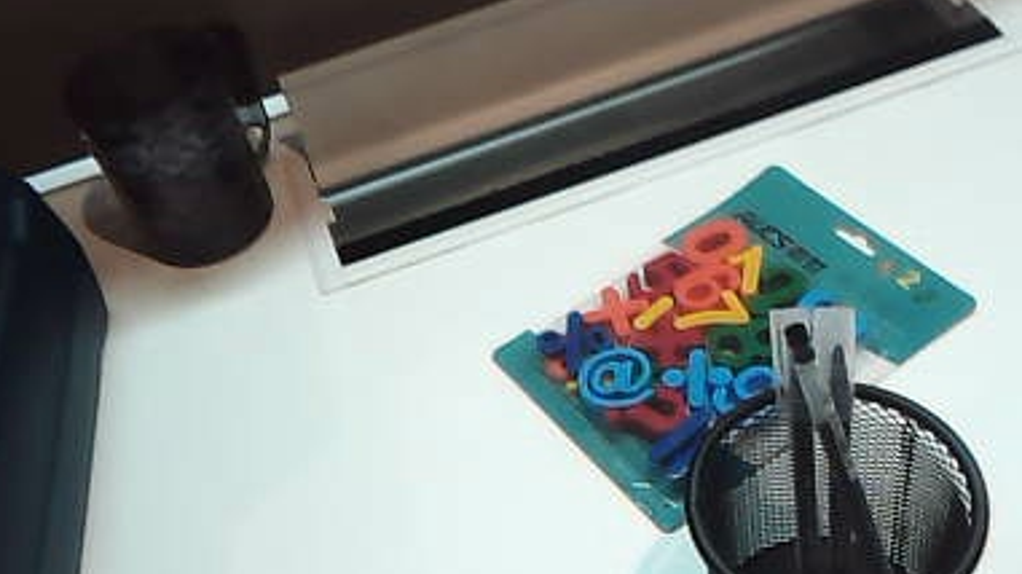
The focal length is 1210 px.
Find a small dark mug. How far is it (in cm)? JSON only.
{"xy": [173, 140], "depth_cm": 59.5}
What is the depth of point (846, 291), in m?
0.554
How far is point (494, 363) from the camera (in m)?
0.565
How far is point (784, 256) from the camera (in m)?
0.574
